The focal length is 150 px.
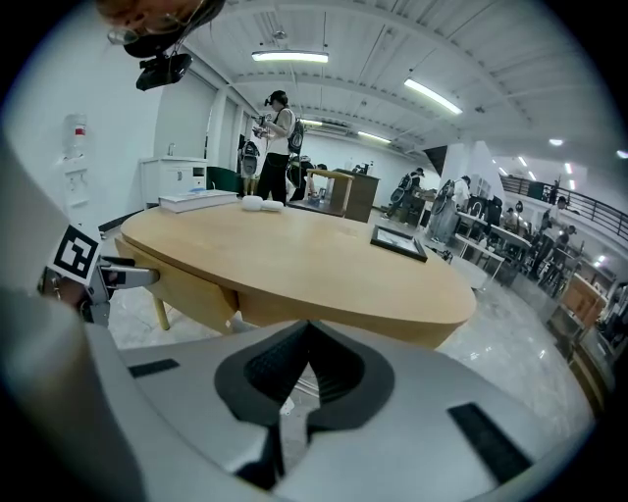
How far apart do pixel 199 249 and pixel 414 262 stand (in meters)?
0.45

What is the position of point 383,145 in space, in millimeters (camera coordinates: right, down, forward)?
(2588, -3666, 4402)

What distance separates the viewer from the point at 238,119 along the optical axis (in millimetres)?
3184

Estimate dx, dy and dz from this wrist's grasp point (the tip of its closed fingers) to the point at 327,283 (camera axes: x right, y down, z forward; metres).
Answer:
(0.030, -0.004, 0.093)

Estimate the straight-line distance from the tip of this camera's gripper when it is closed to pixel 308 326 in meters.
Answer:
0.009

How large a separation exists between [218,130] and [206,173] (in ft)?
4.79

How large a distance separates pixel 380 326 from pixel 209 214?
492mm

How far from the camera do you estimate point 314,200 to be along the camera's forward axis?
106.1 cm

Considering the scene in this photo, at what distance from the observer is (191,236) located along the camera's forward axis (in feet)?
0.82

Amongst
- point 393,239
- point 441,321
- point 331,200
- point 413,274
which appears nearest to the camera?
point 441,321

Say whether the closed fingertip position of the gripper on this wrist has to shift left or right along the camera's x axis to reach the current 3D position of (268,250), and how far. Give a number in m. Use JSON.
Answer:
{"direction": "left", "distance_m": 0.067}

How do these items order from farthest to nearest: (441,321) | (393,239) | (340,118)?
1. (340,118)
2. (393,239)
3. (441,321)

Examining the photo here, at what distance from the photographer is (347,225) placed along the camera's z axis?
50.9 cm

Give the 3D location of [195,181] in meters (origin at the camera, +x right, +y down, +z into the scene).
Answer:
(-1.855, -1.072, 1.942)

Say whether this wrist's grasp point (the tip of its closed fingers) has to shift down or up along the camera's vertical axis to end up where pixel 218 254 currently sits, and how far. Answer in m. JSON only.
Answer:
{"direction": "up", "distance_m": 0.043}

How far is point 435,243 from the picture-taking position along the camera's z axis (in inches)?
100.62

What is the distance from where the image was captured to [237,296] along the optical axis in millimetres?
217

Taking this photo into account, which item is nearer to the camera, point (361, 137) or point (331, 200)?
point (331, 200)

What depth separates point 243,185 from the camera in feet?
10.64

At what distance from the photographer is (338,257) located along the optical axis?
27.9cm

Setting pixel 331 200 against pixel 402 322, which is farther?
pixel 331 200

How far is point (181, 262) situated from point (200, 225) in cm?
17.0

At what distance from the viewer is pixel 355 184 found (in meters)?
1.45

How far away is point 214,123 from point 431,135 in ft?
19.12

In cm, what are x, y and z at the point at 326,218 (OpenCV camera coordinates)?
(5.9, -11.4, 55.9)

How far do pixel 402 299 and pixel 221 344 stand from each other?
22.1 centimetres

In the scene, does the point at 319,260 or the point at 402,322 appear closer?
the point at 402,322
